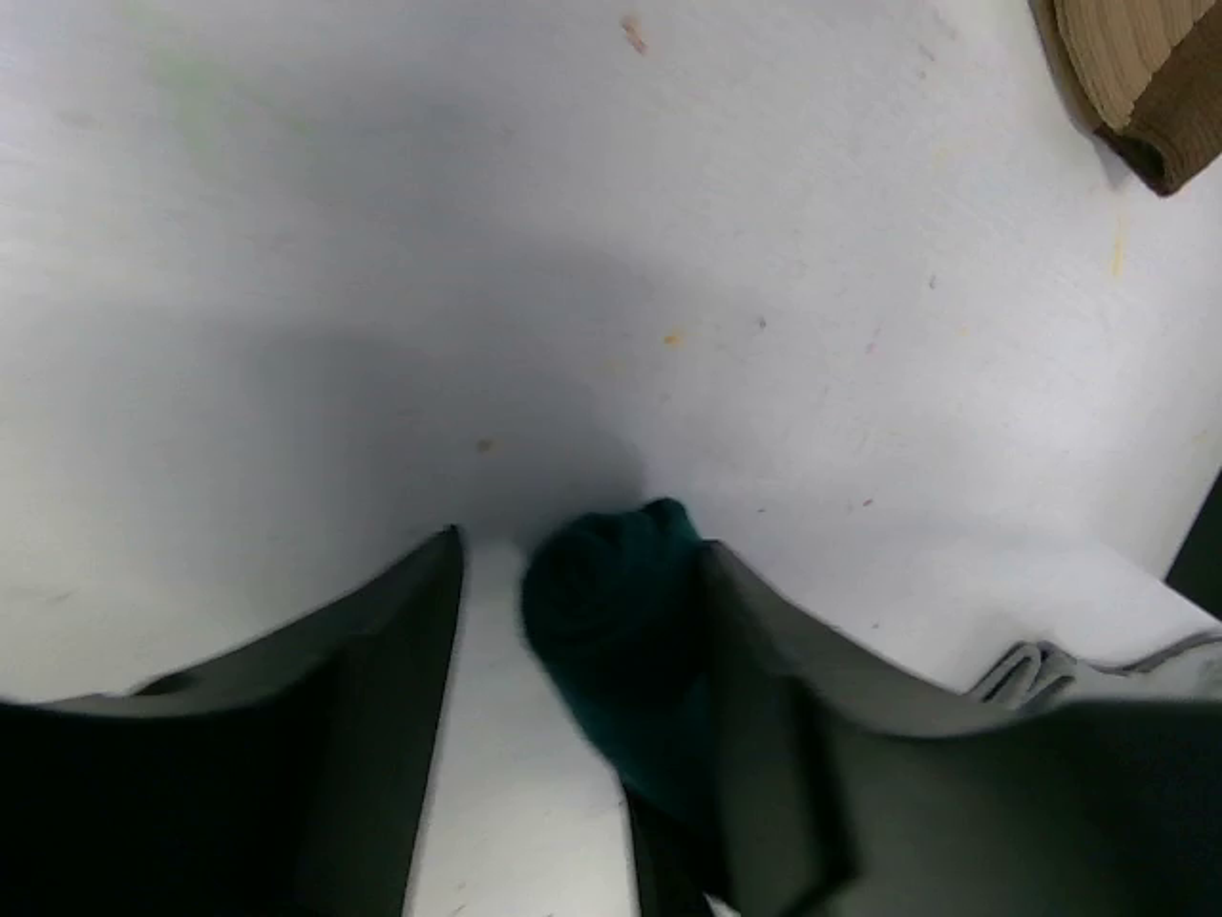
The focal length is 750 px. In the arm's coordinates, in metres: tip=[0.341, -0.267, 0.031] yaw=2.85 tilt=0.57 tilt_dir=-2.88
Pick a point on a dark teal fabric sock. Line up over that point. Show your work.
Dark teal fabric sock: at (613, 621)
Going straight down, the gripper lands at: (578, 552)
Offset right in the image ≈ 0.001 m
Offset up in the image ≈ -0.006 m
Image right, in the arm's axes = (cos(yaw), sin(yaw)) = (cos(2.85), sin(2.85)) = (-0.958, 0.287)
Image up, in the arm's axes = (-sin(yaw), cos(yaw)) = (-0.287, -0.958)
Move = offset right × image right + offset up × image up = 0.001 × (-0.958, 0.287) + (-0.006) × (-0.287, -0.958) = (0.001, 0.006) m
Target = tip + move = (0.341, -0.267) + (0.001, 0.006) = (0.342, -0.261) m
Distance to move = √(0.001² + 0.006²) = 0.006 m
Lined up before the move (within 0.02 m)? 0.006 < 0.02, so yes
